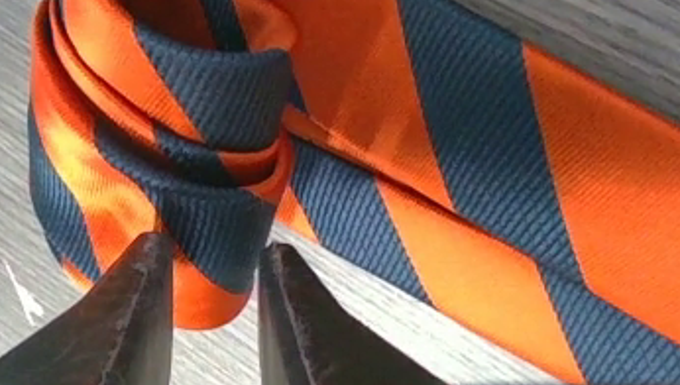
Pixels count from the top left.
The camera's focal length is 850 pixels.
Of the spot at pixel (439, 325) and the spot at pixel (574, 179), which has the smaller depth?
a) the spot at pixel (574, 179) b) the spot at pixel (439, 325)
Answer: a)
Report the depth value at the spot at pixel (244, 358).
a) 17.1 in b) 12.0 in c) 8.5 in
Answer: c)
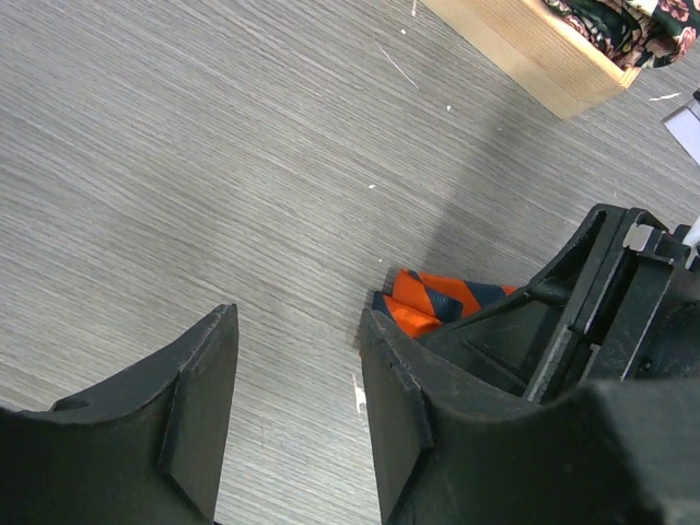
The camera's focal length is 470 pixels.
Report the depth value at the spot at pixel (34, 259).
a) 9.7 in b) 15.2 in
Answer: a)
